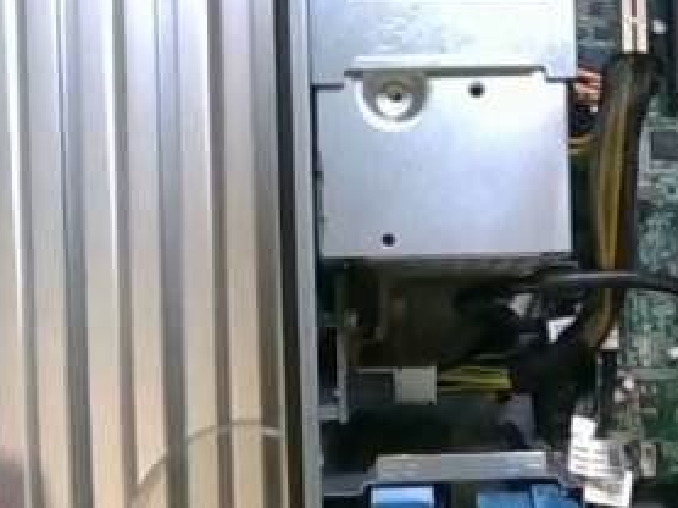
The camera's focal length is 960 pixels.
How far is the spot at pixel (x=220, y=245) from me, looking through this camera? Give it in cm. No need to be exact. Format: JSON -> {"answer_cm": 42}
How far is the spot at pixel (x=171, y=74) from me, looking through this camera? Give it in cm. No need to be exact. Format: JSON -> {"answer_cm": 43}
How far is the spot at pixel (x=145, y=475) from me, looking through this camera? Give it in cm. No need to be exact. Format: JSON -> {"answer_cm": 42}
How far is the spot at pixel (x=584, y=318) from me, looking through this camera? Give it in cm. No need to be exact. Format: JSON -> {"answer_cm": 31}
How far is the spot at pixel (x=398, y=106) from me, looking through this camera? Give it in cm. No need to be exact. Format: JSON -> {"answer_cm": 24}
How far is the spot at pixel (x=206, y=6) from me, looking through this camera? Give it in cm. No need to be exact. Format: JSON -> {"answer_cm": 43}
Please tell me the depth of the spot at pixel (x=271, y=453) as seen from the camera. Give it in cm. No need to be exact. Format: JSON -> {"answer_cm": 41}
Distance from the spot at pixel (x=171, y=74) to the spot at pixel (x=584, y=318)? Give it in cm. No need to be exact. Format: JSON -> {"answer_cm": 21}
